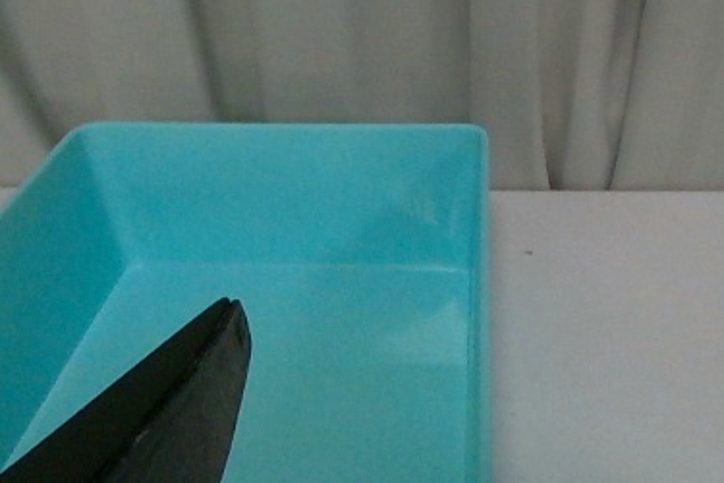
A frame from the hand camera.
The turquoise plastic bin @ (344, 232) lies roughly 0.392 meters from the fingertips.
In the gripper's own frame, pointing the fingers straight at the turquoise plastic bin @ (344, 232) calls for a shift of 0.092 meters to the left and 0.220 meters down.
